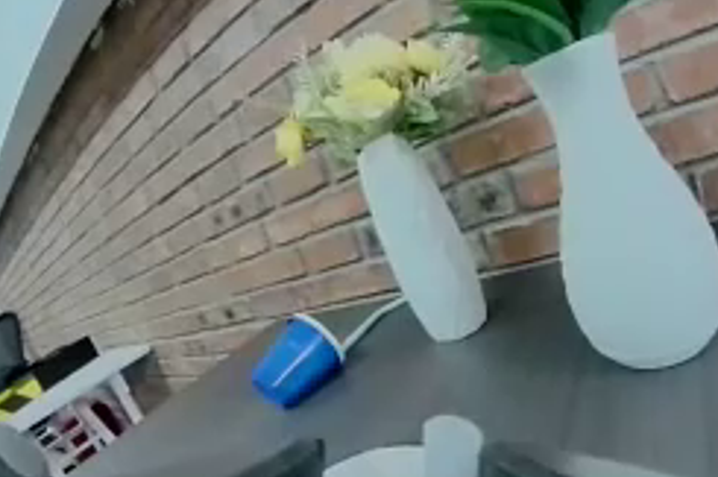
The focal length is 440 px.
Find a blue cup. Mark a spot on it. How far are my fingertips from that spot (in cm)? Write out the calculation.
Where the fingertips would meet: at (366, 439), depth ≈ 10.7 cm
Blue cup: at (306, 358), depth ≈ 43.6 cm
Ahead = object depth - fingertip depth = 43.6 - 10.7 = 32.9 cm
Right of the fingertips ≈ -8.2 cm
Down from the fingertips ≈ 7.7 cm
Total distance = √(ahead² + right² + down²) = √(32.9² + (-8.2)² + 7.7²) = 34.8 cm
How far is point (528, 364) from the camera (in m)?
0.329
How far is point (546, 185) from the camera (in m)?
0.483
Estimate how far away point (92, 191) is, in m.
1.033
